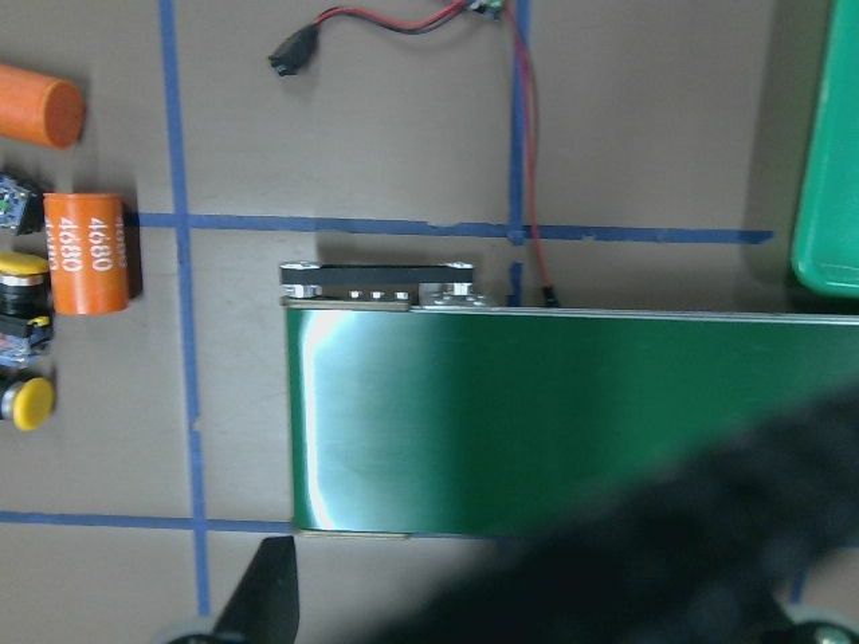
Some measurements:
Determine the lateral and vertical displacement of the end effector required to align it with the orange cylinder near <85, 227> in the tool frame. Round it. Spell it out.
Left twenty-four centimetres, up nine centimetres

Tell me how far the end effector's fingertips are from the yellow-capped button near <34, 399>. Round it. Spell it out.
Forty-two centimetres

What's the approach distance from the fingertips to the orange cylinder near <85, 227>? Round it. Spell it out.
Twenty-six centimetres

